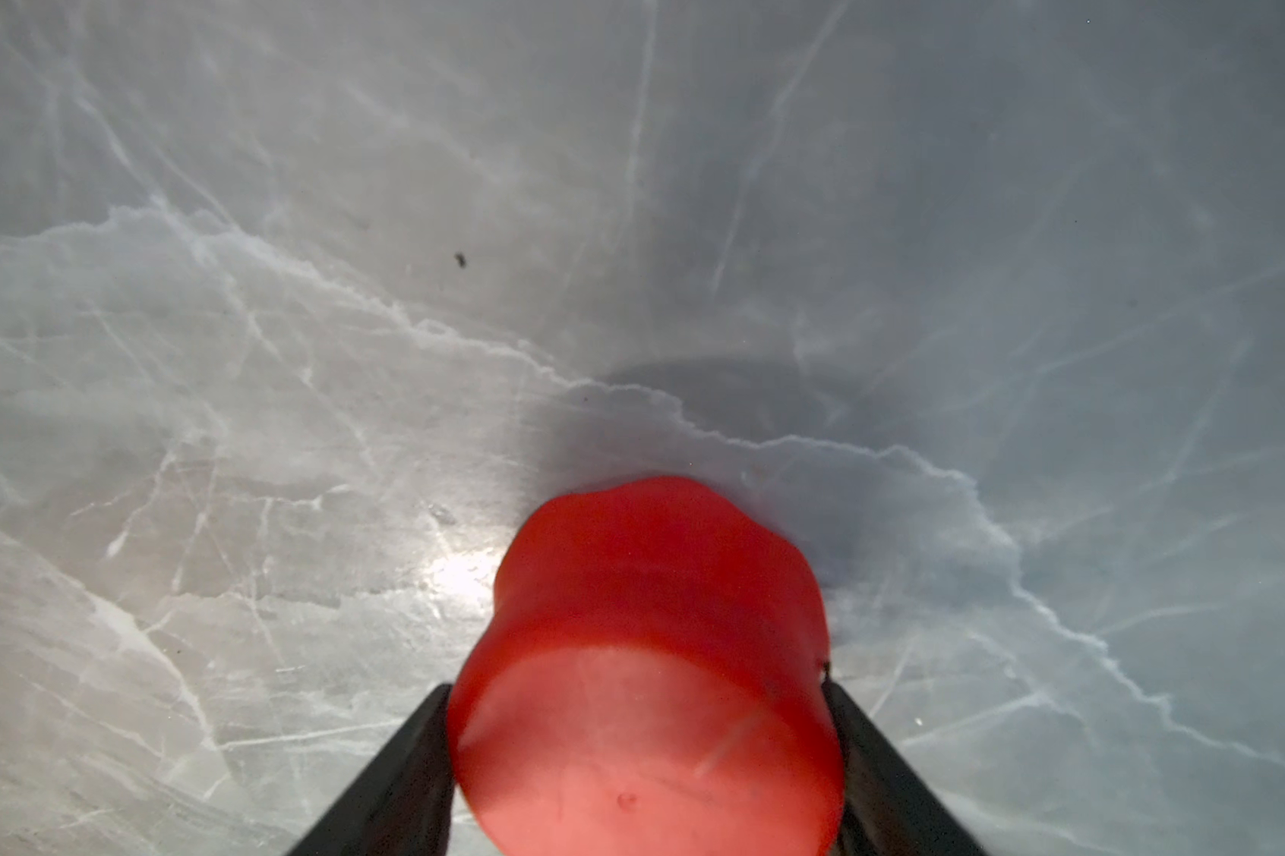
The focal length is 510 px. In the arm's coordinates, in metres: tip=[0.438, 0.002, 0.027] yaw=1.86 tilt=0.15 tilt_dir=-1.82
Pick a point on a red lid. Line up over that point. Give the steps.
Red lid: pixel (658, 684)
Where the gripper would land: (641, 711)
Offset right in the picture ≈ 0.005 m
Offset up in the picture ≈ 0.023 m
Picture right, in the arm's axes = (cos(yaw), sin(yaw)) = (cos(1.86), sin(1.86)) = (-0.285, 0.958)
Picture up, in the arm's axes = (-sin(yaw), cos(yaw)) = (-0.958, -0.285)
Move = offset right × picture right + offset up × picture up = 0.005 × (-0.285, 0.958) + 0.023 × (-0.958, -0.285) = (-0.023, -0.002) m
New position = tip + move = (0.438, 0.002) + (-0.023, -0.002) = (0.415, 0.000) m
Length of the move = √((-0.023)² + (-0.002)²) = 0.023 m
Lined up before the move (within 0.02 m)? 0.023 ≥ 0.02, so no
